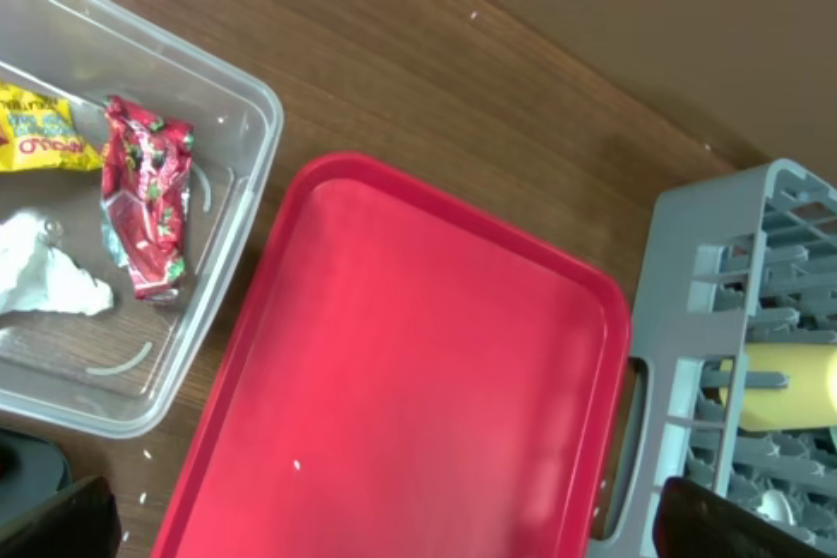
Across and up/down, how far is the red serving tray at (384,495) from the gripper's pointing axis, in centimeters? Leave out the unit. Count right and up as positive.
[-0.4, -20.8]
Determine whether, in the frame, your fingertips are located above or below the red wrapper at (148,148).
below
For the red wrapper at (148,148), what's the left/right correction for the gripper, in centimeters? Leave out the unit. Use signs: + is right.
-14.5
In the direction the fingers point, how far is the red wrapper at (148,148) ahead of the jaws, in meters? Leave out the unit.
0.269
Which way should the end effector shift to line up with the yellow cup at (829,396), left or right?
right
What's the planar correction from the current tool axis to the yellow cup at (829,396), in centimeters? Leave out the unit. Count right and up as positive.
[31.5, -15.7]
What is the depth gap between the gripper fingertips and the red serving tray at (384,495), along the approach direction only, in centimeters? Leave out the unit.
21.3
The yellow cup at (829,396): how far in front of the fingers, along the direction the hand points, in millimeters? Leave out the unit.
257
